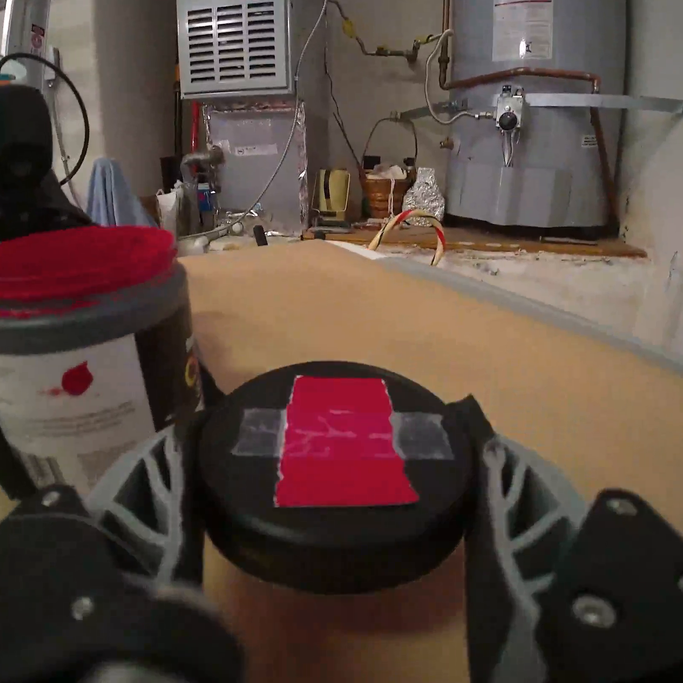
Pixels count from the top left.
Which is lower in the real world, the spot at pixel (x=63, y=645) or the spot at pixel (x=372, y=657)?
The spot at pixel (x=372, y=657).
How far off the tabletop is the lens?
11.1 cm.
